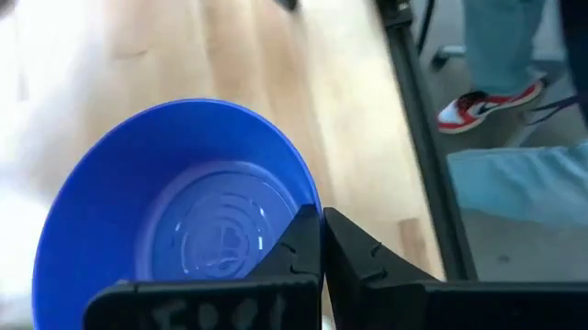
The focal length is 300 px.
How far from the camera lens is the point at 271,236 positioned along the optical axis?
0.465ft

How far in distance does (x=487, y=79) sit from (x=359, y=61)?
76.8 cm

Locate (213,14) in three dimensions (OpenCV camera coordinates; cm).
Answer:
(-7.2, -13.5, 25.8)

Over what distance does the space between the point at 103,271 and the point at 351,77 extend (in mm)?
205

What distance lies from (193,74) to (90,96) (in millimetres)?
100

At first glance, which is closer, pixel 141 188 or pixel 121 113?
pixel 141 188

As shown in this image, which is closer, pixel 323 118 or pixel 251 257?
pixel 251 257

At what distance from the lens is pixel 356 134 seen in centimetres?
23.1

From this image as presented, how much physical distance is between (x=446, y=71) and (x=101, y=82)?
1040mm

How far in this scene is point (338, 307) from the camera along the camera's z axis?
7.9 centimetres

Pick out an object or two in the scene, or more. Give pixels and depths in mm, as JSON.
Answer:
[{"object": "bowl", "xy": [179, 206], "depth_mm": 152}]

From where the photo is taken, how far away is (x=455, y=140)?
98.4cm

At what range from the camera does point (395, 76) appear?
231 millimetres

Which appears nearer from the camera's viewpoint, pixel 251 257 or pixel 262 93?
pixel 251 257

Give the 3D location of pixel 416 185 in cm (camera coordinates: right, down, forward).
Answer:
(9.0, 1.3, 22.1)

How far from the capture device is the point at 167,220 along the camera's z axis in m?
0.152

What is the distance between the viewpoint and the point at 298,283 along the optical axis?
3.6 centimetres

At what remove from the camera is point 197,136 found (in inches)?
5.46
